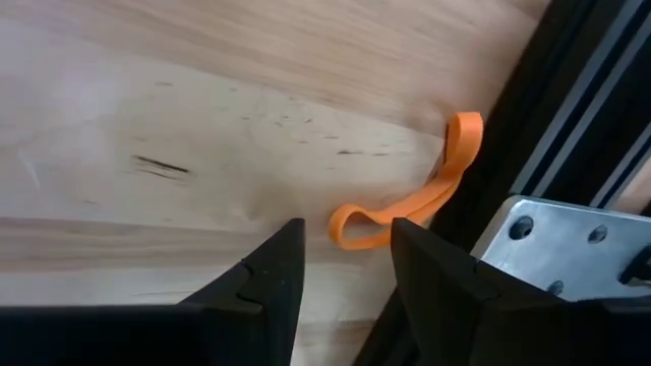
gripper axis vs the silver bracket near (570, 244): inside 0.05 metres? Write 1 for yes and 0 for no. 0
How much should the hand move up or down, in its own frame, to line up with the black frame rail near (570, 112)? Up 0.041 metres
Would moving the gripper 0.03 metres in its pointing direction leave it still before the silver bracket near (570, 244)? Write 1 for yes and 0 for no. 0
